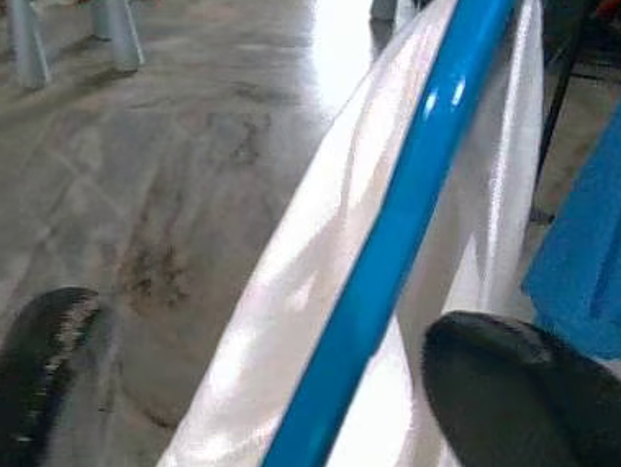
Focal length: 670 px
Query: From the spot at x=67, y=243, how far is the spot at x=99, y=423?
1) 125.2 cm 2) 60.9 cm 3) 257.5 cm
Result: 1) 125.2 cm
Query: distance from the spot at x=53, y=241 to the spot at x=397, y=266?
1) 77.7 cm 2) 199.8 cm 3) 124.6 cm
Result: 3) 124.6 cm
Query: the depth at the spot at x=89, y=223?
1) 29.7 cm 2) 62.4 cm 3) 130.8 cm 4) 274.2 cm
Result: 3) 130.8 cm
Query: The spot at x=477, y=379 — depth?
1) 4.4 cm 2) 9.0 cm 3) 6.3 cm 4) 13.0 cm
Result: 2) 9.0 cm
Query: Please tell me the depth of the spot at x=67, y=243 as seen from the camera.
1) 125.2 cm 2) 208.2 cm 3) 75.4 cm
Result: 1) 125.2 cm
